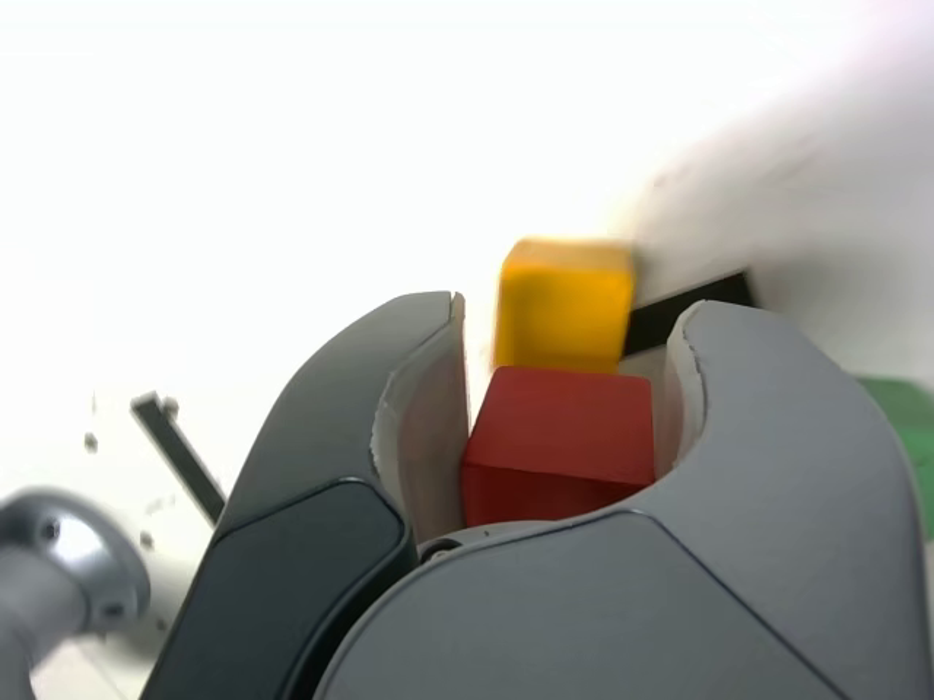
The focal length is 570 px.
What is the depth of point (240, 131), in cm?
22.0
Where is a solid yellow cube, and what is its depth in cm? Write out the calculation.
Location: (565, 292)
Opposite edges: (499, 299), (629, 308)
Apparent size = sqrt((629 - 499)^2 + (308 - 299)^2) = 130 px
True size: about 4.0 cm
Depth = focal length * true size / apparent size = 570 * 4.0 / 130 = 17.5 cm
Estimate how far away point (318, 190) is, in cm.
22.2
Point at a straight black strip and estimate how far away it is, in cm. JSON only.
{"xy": [170, 441], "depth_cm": 29.3}
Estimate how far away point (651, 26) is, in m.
0.177
